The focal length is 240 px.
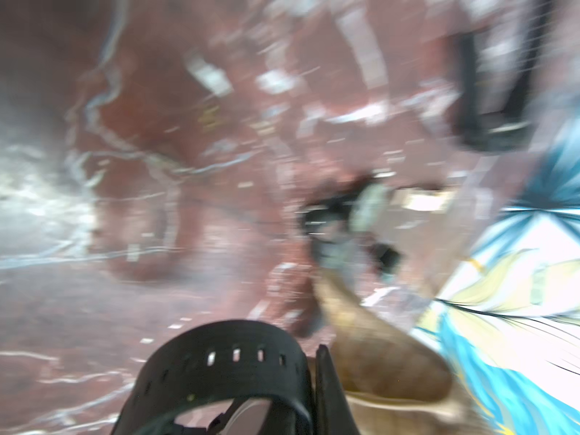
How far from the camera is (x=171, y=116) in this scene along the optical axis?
0.322 feet

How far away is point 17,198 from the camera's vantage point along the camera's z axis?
3.45 inches

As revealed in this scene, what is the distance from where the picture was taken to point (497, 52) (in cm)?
19.4

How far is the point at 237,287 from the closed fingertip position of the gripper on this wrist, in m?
0.08

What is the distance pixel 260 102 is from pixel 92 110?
61 millimetres

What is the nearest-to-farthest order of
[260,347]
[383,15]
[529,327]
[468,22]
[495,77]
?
[260,347] < [383,15] < [468,22] < [495,77] < [529,327]

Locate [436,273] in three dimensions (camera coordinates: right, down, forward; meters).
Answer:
(0.276, 0.098, 0.441)

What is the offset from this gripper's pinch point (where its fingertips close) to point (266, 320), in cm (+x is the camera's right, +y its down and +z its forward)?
(-2.6, 3.0, 11.0)

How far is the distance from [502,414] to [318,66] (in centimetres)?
74.9

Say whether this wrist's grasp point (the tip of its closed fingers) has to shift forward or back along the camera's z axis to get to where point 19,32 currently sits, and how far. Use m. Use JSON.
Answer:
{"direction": "back", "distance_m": 0.024}

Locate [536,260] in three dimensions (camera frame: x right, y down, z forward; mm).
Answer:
(547, 90, 503)

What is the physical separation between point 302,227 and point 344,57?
3.86 inches

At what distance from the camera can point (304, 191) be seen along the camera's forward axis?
15.5cm

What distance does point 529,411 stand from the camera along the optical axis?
0.47 metres

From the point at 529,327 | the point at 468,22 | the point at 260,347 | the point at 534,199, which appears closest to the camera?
the point at 260,347

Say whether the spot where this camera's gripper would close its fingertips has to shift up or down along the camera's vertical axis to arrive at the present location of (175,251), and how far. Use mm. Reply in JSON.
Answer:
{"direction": "up", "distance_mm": 34}

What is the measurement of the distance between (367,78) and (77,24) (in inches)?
4.93

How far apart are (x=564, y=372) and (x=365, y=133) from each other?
66.2cm

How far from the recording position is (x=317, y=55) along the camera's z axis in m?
0.12

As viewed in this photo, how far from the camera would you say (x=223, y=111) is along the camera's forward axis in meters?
0.11

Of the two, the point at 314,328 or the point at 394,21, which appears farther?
the point at 314,328

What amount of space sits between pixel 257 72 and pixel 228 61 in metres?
0.01

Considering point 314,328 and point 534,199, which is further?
point 534,199

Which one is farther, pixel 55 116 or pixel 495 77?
pixel 495 77

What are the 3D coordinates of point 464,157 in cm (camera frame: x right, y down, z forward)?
(19.6, -6.3, 26.0)

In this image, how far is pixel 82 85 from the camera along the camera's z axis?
0.08 metres

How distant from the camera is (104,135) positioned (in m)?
0.09
